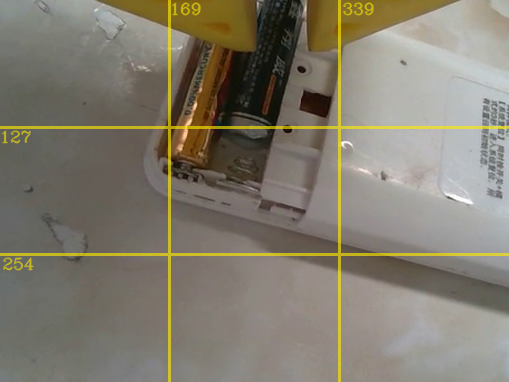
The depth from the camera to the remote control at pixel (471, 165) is 94 millimeters.
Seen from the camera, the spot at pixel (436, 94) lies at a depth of 98 millimeters.
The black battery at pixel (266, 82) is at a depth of 96 millimeters.
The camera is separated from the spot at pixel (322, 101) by 97 millimeters.
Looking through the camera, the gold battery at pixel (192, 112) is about 93 millimeters away.
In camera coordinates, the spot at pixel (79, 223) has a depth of 96 millimeters.
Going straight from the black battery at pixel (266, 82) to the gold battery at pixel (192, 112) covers 18 millimeters.
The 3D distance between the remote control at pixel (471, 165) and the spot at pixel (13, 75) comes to 106 millimeters.
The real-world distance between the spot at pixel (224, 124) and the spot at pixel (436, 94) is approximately 49 millimeters.
